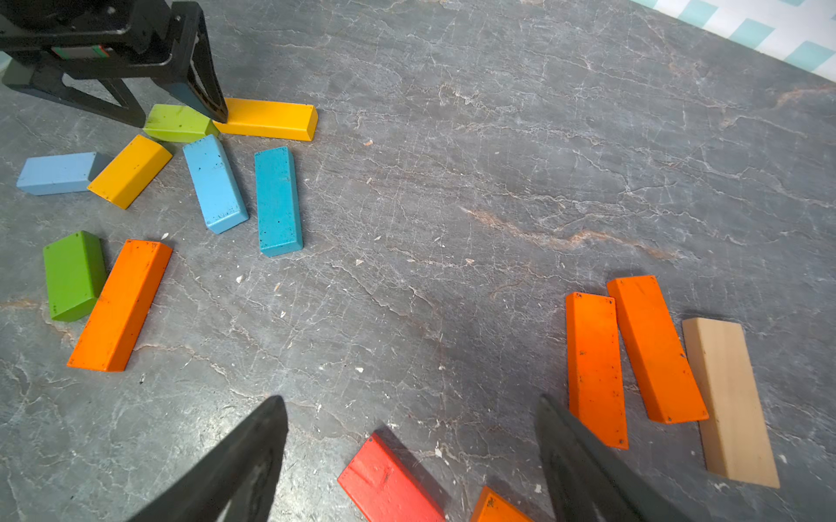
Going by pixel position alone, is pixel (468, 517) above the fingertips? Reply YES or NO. NO
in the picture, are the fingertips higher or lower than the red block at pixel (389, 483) higher
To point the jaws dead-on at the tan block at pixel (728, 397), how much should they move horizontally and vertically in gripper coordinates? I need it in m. 0.204 meters to the right / 0.074 meters down
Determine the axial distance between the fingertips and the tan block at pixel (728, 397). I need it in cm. 6.9 centimeters
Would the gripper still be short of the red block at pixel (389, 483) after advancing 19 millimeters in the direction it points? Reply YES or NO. YES
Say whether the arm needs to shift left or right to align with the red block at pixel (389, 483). left
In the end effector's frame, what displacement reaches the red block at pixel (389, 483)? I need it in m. 0.014 meters to the left / 0.104 meters down / 0.035 meters forward
